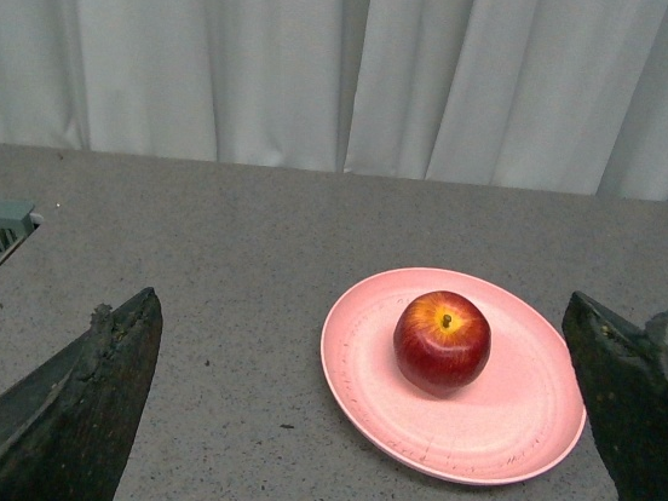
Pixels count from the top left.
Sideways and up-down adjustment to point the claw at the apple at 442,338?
9.1 cm right, 20.4 cm down.

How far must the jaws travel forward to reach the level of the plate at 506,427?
17.3 cm.

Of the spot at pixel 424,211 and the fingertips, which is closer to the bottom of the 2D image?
The fingertips.

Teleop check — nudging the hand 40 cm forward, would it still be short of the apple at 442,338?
No.

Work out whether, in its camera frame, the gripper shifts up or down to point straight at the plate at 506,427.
Down.

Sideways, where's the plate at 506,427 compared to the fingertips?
14.6 cm right.

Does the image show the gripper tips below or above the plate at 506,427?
Above.

